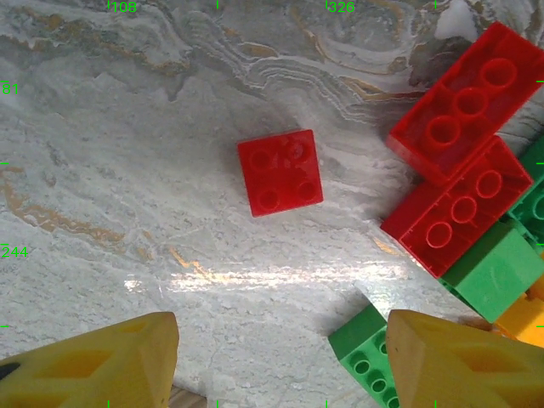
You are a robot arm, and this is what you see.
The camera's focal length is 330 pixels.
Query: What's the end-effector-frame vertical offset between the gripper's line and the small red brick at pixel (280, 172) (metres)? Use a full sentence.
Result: In the wrist view, the vertical jog that puts the tool tip in line with the small red brick at pixel (280, 172) is 0.024 meters up.
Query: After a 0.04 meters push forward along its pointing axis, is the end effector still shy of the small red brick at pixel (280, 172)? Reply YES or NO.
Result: YES.
